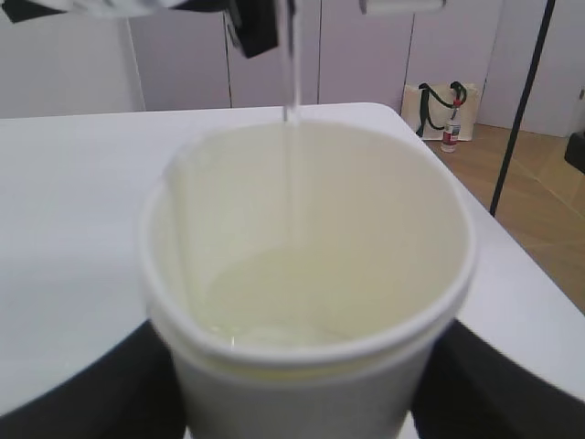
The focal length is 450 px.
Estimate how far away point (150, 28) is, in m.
1.852
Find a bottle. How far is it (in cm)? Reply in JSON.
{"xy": [452, 130], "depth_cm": 220.1}
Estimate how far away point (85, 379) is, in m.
0.078
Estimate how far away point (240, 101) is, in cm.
205.7
